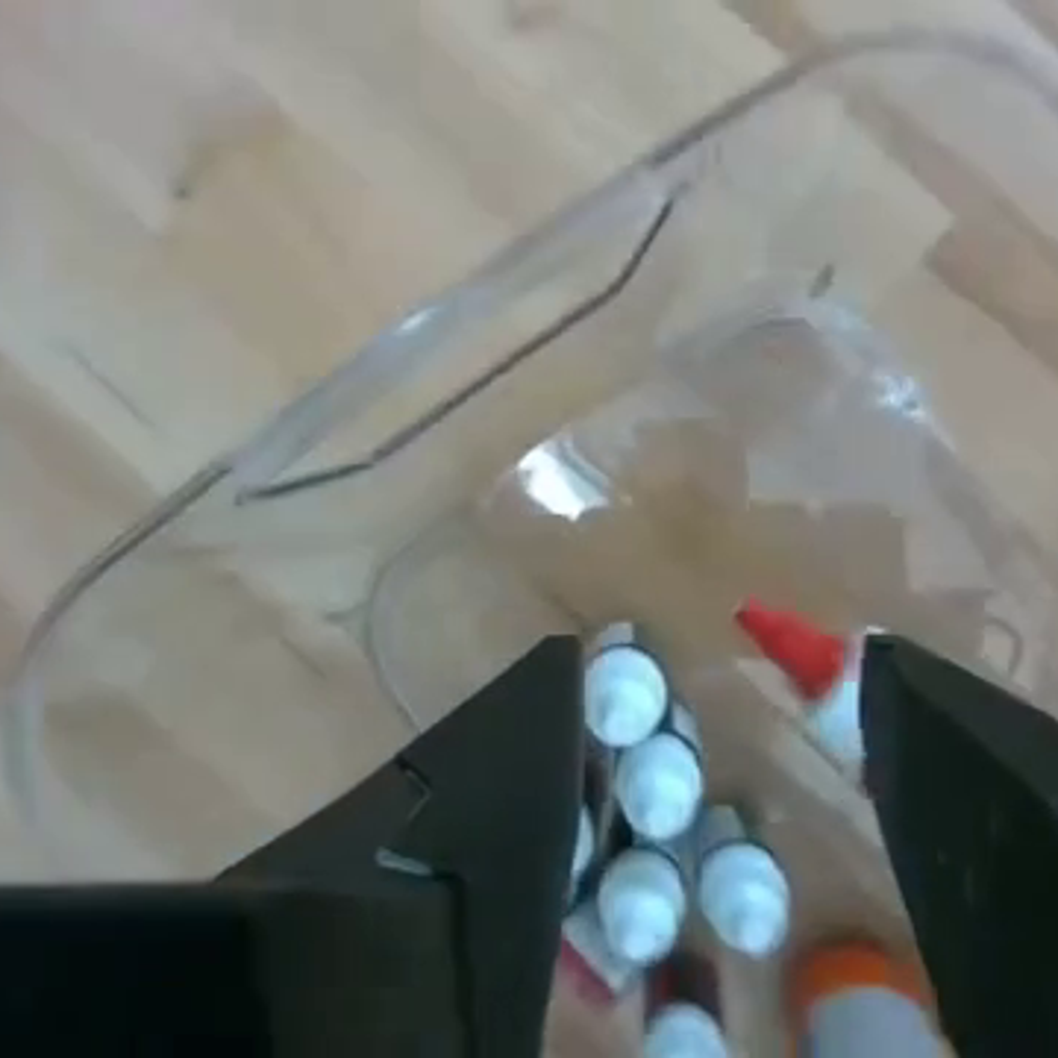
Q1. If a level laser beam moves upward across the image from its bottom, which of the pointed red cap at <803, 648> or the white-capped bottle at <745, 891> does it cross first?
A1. The white-capped bottle.

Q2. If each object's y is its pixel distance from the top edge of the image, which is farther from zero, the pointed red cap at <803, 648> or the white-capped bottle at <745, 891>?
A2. The white-capped bottle.

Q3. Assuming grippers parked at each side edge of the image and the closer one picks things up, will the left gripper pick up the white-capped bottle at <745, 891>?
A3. No.

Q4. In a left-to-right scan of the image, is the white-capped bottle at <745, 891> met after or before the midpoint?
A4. After.

